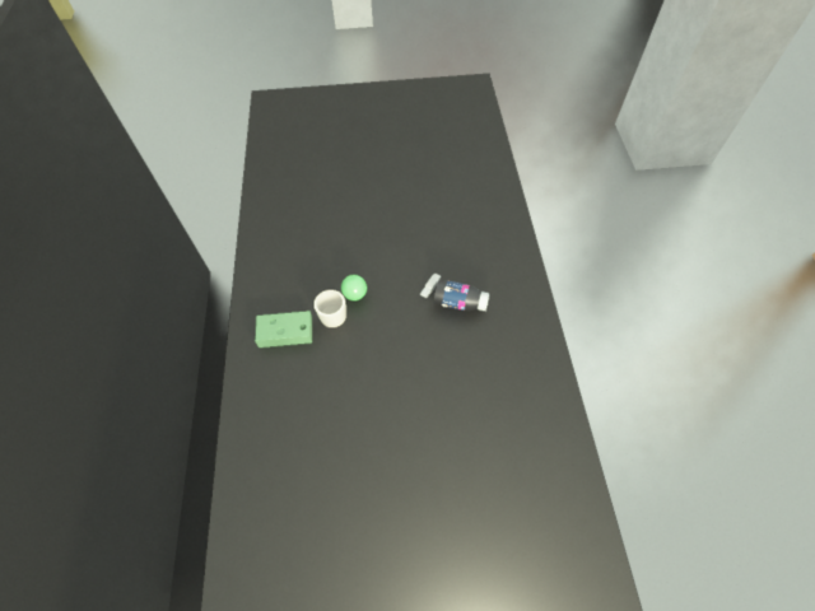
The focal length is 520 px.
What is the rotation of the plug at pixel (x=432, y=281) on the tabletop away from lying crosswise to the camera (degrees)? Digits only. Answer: 58
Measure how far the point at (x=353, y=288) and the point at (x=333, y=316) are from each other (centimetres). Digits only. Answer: 6.3
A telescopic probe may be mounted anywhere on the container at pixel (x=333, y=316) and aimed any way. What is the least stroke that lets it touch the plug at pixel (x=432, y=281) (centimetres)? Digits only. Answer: 13.2
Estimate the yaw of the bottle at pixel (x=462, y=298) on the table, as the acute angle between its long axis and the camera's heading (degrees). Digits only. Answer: 74
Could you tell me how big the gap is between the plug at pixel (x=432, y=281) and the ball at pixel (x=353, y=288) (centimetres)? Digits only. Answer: 9.4
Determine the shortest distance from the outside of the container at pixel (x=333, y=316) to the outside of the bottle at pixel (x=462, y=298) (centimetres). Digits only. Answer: 14.7
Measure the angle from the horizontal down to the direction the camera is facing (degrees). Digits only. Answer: 59
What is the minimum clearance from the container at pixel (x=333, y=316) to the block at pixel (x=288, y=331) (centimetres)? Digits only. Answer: 1.2
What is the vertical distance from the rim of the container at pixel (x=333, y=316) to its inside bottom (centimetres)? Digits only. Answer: 3.6
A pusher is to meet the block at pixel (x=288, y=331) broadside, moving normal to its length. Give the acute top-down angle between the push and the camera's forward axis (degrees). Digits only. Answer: 5
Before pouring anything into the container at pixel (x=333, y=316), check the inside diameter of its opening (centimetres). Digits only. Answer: 4.3
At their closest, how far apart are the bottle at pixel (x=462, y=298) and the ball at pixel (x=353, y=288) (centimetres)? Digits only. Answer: 11.8
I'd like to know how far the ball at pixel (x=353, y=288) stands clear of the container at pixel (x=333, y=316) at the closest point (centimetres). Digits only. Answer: 1.1
